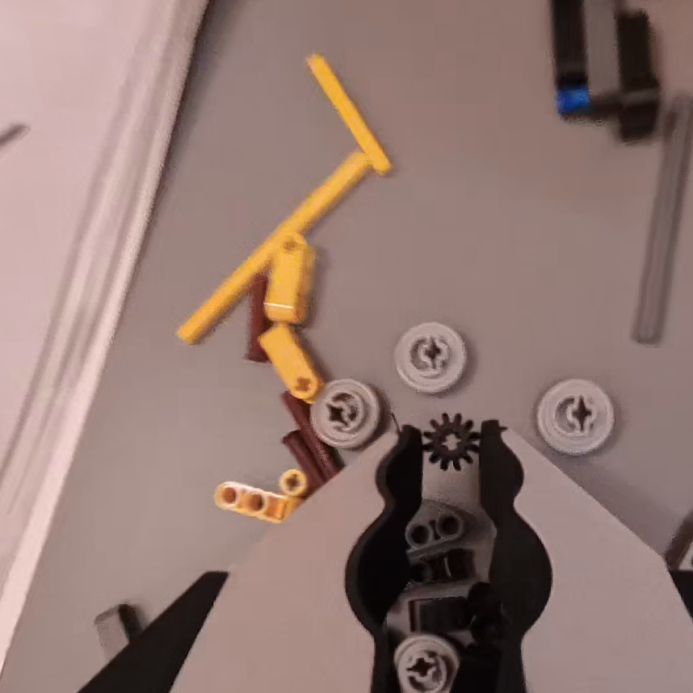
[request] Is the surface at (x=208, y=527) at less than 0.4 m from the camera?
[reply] Yes
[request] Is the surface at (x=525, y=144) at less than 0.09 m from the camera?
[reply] No
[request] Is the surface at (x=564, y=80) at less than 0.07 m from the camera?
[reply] No
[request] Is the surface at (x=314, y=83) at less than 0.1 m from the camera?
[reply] No
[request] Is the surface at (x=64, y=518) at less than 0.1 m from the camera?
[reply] No
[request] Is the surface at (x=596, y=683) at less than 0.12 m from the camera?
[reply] Yes
